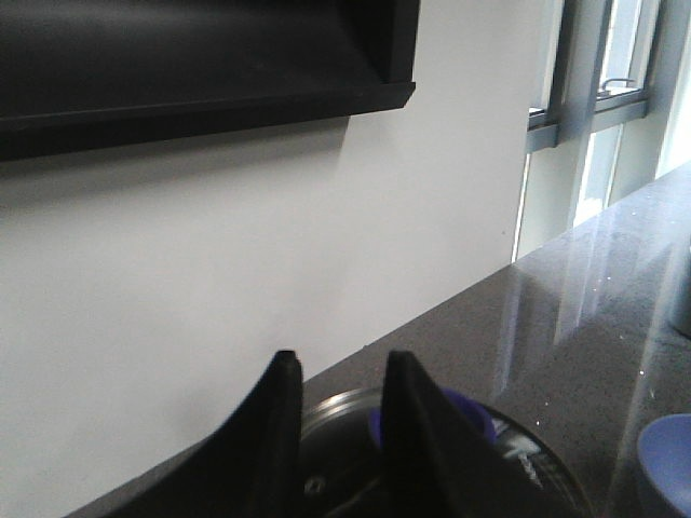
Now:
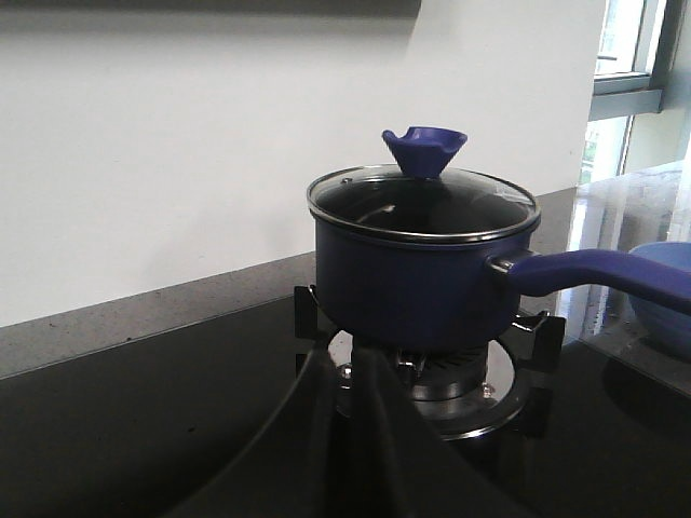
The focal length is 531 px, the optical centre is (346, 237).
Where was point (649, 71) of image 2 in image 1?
[543, 106]
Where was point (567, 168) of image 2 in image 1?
[500, 248]
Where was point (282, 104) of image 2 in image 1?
[182, 263]
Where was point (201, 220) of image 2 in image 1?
[73, 442]
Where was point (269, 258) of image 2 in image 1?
[175, 452]
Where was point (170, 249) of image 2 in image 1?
[28, 494]
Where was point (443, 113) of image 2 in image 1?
[378, 225]
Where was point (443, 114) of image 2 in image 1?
[378, 226]
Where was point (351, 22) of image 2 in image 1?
[268, 144]
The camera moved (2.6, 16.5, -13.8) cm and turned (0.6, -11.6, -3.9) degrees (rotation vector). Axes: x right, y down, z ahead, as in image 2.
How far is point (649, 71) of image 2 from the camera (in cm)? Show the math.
In image 1: (543, 106)
Lens distortion: small
Corrected for the turn = (543, 106) rotated by (-0.6, 11.6, 3.9) degrees = (686, 117)
Shift in y = 117 − 71 = 46 px
Pixels from centre = 117 − 237 = -120 px
Depth = (focal length × move down − pixels from centre × move ahead) ÷ shift = (531 × 16.5 − (-120) × (-13.8)) ÷ 46 = (8761.5 − 1656) ÷ 46 = 7105.5 ÷ 46 = 154.5 cm
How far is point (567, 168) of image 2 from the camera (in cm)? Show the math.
In image 1: (500, 248)
Lens distortion: small
Corrected for the turn = (500, 248) rotated by (-0.6, 11.6, 3.9) degrees = (624, 270)
Shift in y = 270 − 168 = 102 px
Pixels from centre = 270 − 237 = 33 px
Depth = (focal length × move down − pixels from centre × move ahead) ÷ shift = (531 × 16.5 − 33 × (-13.8)) ÷ 102 = (8761.5 − (-455.4)) ÷ 102 = 9216.9 ÷ 102 = 90.4 cm
